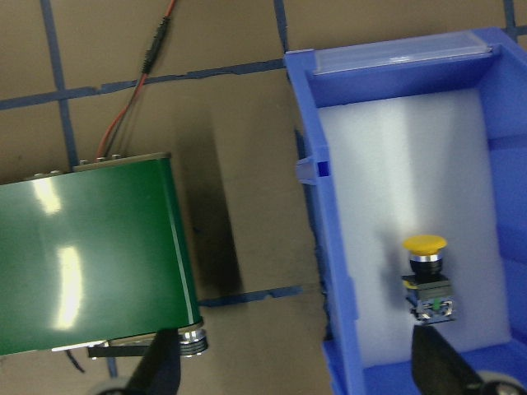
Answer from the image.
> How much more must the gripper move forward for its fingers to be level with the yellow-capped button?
192 mm
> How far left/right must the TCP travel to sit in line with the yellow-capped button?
right: 134 mm
